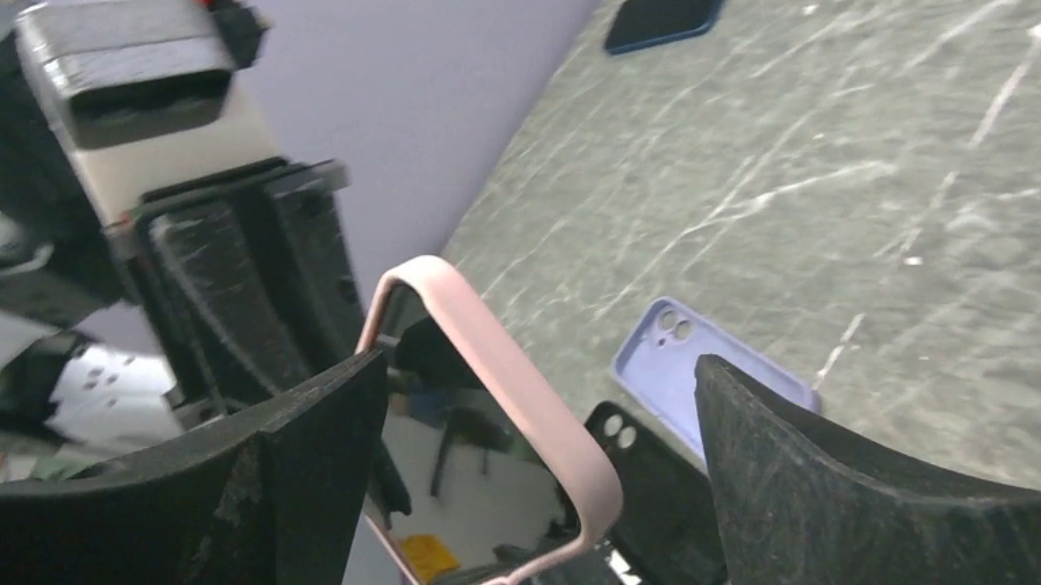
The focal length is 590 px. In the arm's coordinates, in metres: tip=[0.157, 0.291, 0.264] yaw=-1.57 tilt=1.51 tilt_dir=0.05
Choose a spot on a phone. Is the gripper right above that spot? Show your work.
Phone: at (470, 492)
Where the gripper would land: (539, 365)
Error right in the image ≈ -0.031 m
Error up in the image ≈ -0.024 m
Image right, in the arm's axes = (cos(yaw), sin(yaw)) = (cos(-1.57), sin(-1.57)) = (0.001, -1.000)
Image up, in the arm's axes = (-sin(yaw), cos(yaw)) = (1.000, 0.001)
Move = error right · image right + error up · image up = -0.031 · (0.001, -1.000) + (-0.024) · (1.000, 0.001) = (-0.024, 0.031) m
New position = tip + move = (0.157, 0.291) + (-0.024, 0.031) = (0.133, 0.322) m
Distance to move = √((-0.024)² + 0.031²) = 0.039 m
Lined up (within 0.02 m)? 0.039 ≥ 0.02, so no
